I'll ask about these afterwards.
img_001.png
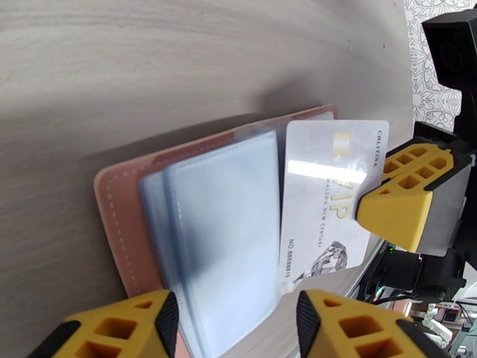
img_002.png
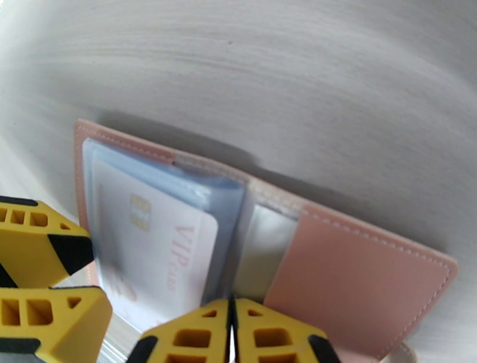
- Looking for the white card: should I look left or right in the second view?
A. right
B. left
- B
